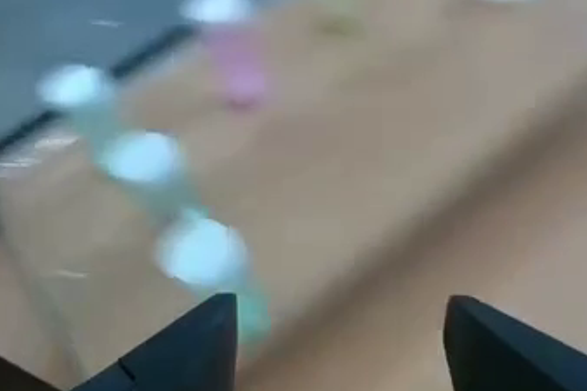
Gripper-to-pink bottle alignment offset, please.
Left by 1.9 inches and up by 2.5 inches

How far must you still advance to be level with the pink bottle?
Roughly 8.3 inches

